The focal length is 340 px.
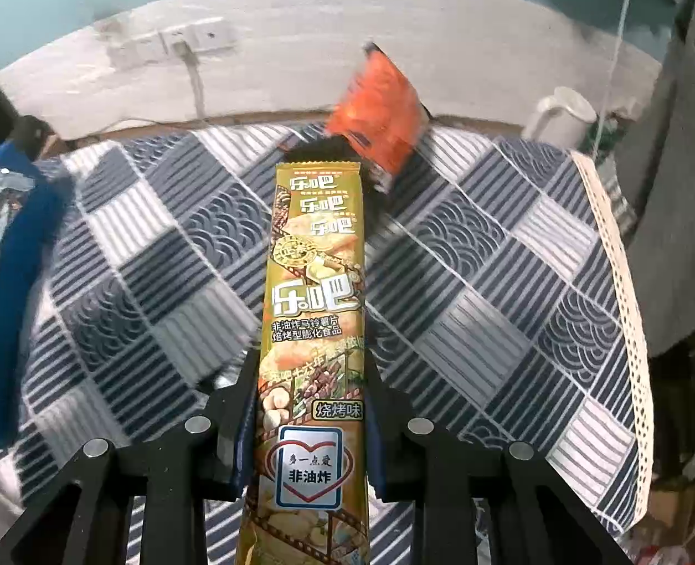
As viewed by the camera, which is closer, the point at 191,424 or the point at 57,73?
the point at 191,424

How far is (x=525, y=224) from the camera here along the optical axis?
296mm

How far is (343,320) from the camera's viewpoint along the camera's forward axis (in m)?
0.109

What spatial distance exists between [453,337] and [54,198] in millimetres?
452

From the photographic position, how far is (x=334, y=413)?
0.094 meters

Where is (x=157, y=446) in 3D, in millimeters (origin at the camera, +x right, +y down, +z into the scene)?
(-43, 39, 65)

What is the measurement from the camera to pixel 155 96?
2.384ft

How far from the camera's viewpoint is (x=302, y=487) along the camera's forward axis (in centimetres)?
8.2

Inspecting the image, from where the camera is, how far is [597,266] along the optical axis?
26.8 centimetres

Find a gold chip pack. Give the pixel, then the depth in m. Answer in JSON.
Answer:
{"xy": [313, 339], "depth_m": 0.105}

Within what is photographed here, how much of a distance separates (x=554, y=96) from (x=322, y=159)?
0.687 metres

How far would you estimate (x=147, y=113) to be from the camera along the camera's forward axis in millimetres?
780

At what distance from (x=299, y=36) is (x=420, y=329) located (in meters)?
0.702

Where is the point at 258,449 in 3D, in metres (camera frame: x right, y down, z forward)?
(-0.024, 0.048, 0.088)

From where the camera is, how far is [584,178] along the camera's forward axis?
0.991ft

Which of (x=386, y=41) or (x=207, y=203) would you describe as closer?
(x=207, y=203)

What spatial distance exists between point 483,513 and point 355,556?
0.182m

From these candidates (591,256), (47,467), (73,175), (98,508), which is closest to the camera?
(98,508)
